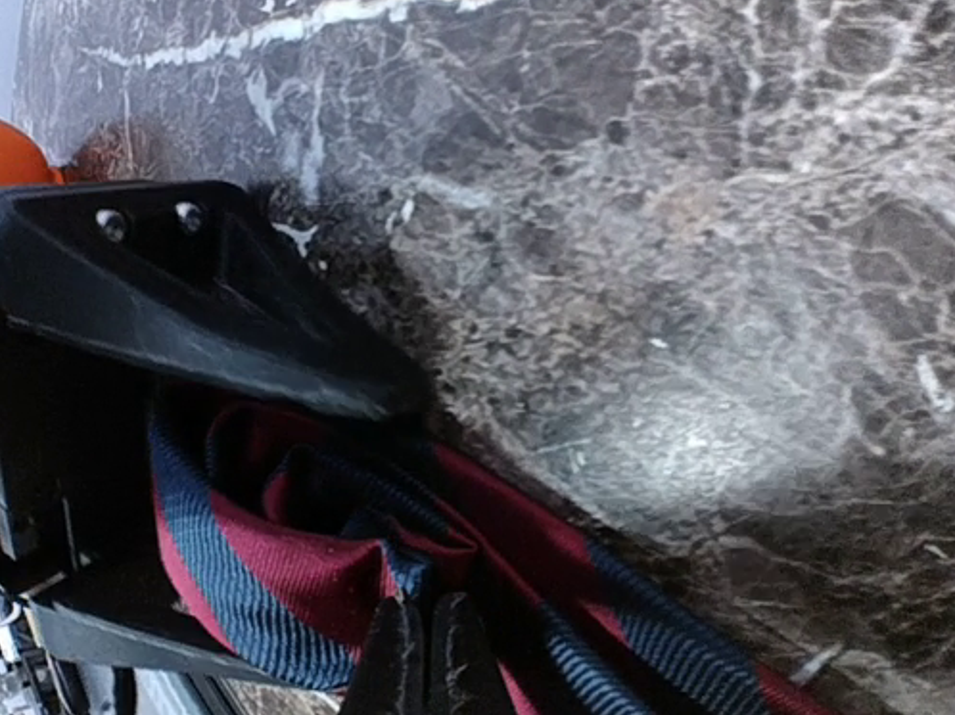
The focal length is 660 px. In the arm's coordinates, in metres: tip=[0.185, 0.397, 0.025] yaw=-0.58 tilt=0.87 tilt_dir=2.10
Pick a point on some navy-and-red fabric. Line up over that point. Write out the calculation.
Navy-and-red fabric: at (587, 654)
Spot straight below the gripper: (493, 587)
Offset right in the picture: about 0.024 m
Offset up in the picture: about 0.001 m
Picture right, in the arm's axes = (cos(yaw), sin(yaw)) = (cos(-0.58), sin(-0.58)) = (0.836, -0.548)
Picture up, in the arm's axes = (-sin(yaw), cos(yaw)) = (0.548, 0.836)
Move = offset right * picture right + offset up * picture up = 0.024 * (0.836, -0.548) + 0.001 * (0.548, 0.836) = (0.021, -0.012) m
Goal = tip + move = (0.185, 0.397) + (0.021, -0.012) = (0.206, 0.385) m
Length of the move = sqrt(0.021^2 + (-0.012)^2) = 0.024 m
Lined up already (within 0.02 m)? 0.024 >= 0.02, so no
